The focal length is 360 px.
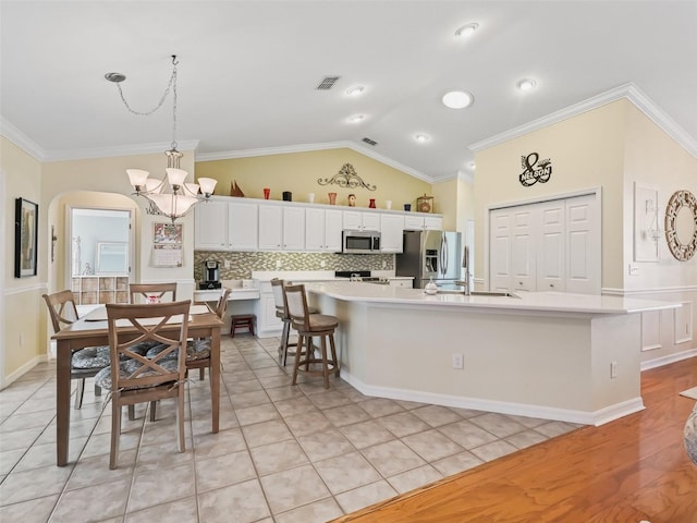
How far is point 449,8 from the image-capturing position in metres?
2.92

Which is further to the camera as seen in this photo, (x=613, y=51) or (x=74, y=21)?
(x=613, y=51)

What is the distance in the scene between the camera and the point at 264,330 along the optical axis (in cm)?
550

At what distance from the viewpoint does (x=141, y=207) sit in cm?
470

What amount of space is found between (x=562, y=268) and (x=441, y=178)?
3.50 m

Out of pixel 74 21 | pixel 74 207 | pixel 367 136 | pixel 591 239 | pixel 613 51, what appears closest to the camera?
pixel 74 21

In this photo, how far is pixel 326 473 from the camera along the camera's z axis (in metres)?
2.08

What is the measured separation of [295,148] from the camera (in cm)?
628

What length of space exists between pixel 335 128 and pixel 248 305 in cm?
315

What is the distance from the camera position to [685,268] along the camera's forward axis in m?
4.57

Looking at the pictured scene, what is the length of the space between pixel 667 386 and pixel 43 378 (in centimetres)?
621

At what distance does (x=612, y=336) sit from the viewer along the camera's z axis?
2799 mm

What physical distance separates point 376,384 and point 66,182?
425 cm

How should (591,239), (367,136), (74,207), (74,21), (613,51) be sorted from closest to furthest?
(74,21), (613,51), (591,239), (74,207), (367,136)

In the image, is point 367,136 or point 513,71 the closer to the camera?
point 513,71

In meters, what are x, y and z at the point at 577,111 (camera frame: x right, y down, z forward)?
(2.67, -1.74, 4.22)

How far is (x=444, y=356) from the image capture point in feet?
10.0

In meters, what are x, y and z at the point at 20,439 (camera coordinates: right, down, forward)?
(-2.23, 1.21, 2.46)

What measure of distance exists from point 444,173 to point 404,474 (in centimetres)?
614

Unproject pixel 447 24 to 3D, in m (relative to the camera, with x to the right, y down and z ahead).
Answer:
(0.86, -2.06, 3.15)

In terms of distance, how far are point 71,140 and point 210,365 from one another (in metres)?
3.19

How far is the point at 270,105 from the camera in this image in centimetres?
421

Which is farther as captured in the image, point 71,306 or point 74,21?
point 71,306
